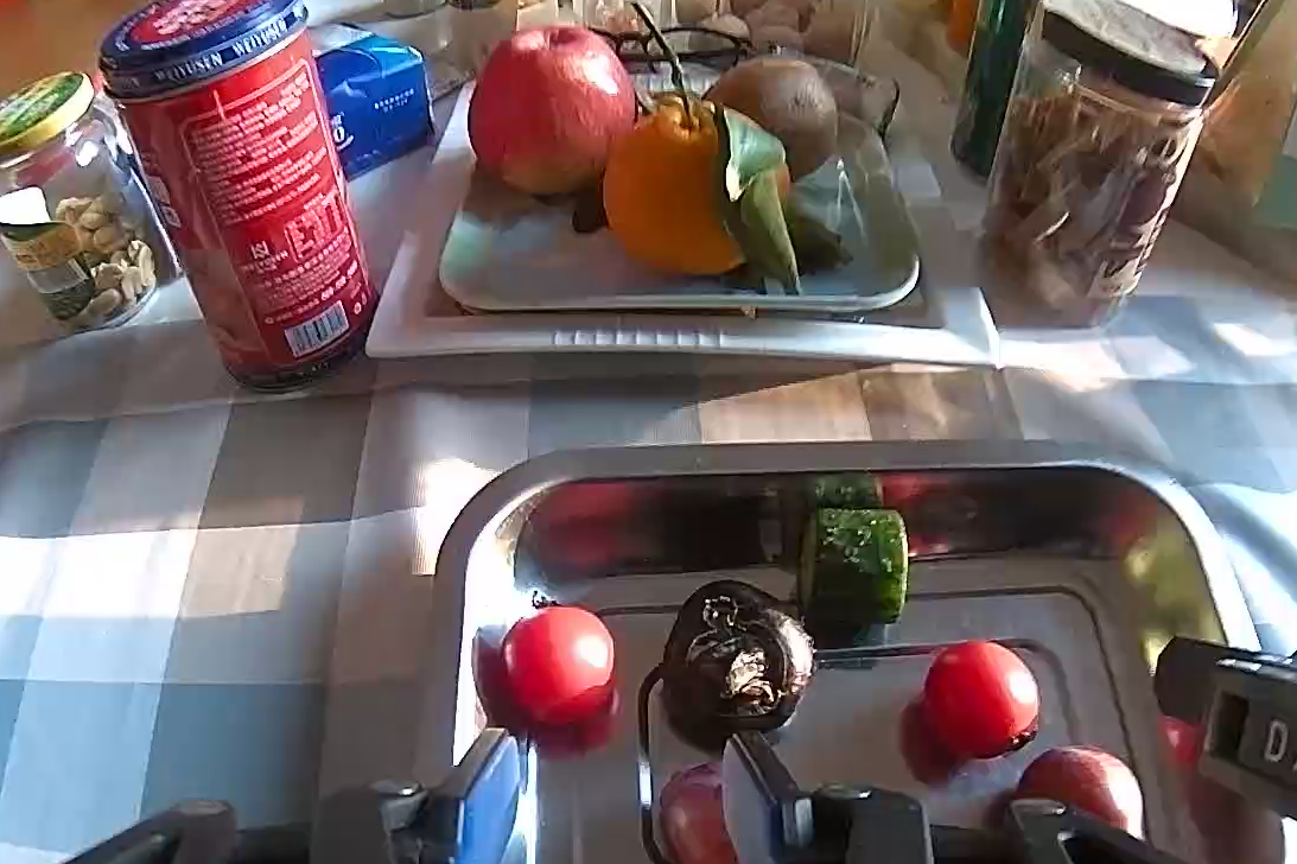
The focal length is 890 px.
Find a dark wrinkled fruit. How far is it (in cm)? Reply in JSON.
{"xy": [738, 665], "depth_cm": 24.0}
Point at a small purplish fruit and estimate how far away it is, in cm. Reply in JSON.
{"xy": [697, 825], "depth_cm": 21.7}
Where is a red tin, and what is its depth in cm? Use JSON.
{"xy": [246, 184], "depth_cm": 26.2}
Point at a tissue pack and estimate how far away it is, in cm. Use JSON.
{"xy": [376, 95], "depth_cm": 39.9}
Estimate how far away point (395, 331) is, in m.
0.328
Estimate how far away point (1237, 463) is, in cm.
30.7
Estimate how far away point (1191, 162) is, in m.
0.383
